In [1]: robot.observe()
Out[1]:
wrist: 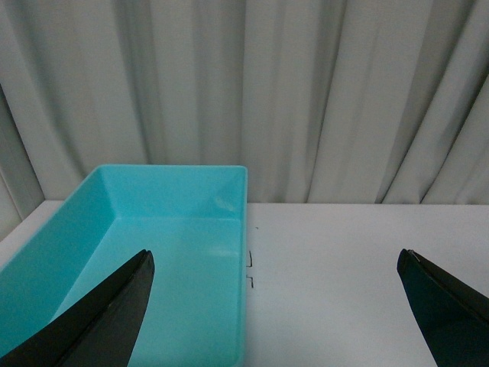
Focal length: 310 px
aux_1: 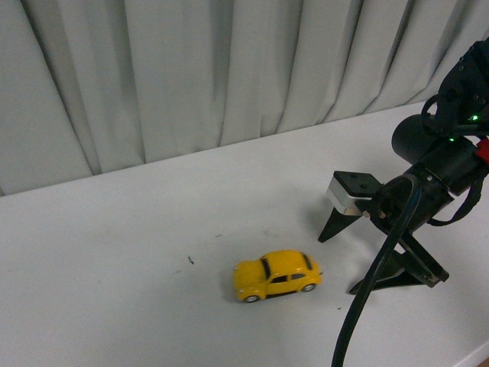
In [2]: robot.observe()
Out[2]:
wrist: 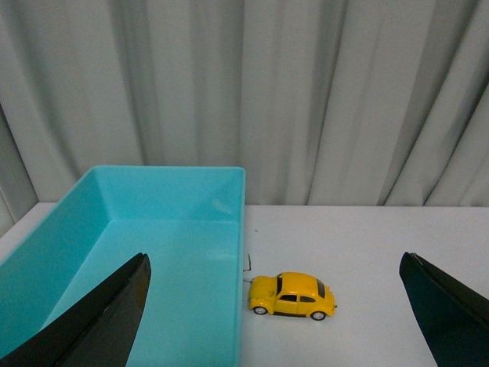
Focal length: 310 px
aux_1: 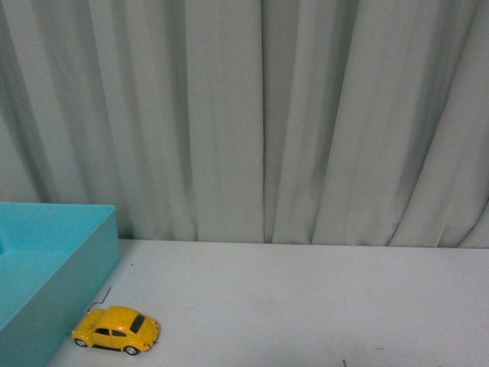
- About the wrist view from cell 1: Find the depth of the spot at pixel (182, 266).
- Somewhere near 43.5 centimeters.
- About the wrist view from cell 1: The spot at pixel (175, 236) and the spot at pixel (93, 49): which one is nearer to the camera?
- The spot at pixel (93, 49) is nearer the lens.
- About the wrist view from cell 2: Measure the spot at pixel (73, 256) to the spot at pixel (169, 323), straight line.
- roughly 17.0 centimeters
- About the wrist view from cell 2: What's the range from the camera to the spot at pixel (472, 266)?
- I'd say 45.8 centimeters.
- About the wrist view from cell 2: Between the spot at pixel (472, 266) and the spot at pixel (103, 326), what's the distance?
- Around 54.2 centimeters.
